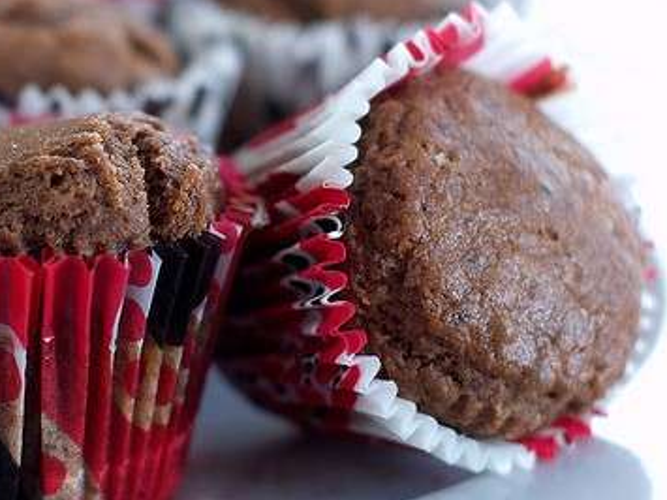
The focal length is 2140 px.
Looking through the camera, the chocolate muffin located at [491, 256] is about 31.1cm away.
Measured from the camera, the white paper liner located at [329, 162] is 31.3cm away.
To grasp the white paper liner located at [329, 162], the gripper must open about 6.3cm.
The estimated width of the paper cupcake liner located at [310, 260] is 6.2cm.
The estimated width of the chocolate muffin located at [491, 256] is 5.4cm.
